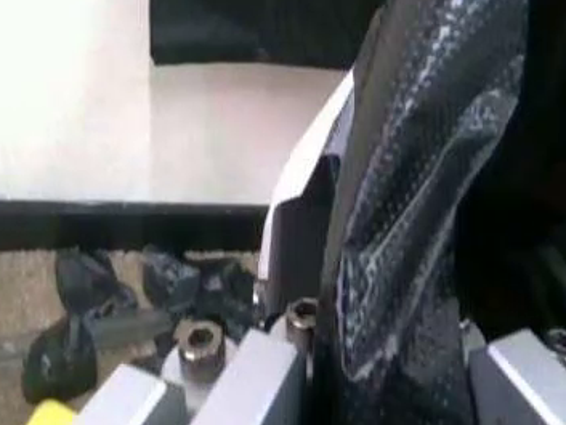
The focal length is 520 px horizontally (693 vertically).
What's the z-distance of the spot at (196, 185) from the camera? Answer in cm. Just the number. 53.2
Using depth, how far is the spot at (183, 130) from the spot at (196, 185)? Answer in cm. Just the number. 5.7
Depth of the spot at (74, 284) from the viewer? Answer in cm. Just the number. 51.7
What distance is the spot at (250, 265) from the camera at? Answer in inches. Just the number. 23.2
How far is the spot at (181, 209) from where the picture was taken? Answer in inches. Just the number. 21.4
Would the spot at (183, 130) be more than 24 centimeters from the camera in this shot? Yep.
